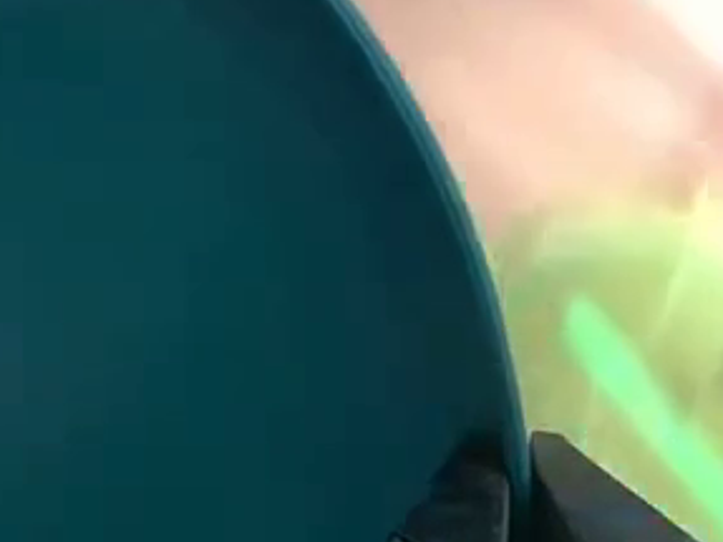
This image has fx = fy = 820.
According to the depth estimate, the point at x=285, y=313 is thirteen centimetres from the camera.
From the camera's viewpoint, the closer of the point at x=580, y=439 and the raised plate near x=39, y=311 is the raised plate near x=39, y=311.
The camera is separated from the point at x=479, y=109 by thirty-one centimetres.
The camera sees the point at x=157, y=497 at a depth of fourteen centimetres.
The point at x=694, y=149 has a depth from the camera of thirty-one centimetres.
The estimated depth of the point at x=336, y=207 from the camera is twelve centimetres.
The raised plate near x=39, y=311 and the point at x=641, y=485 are twenty-one centimetres apart.
